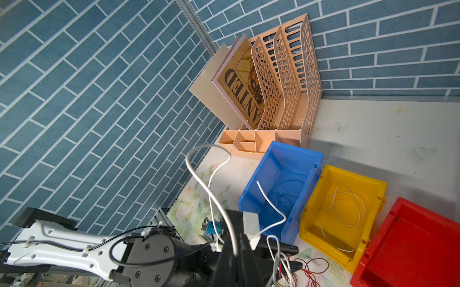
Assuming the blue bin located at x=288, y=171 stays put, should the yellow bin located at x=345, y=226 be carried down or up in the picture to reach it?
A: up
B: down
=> A
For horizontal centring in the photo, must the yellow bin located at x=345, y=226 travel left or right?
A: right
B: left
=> B
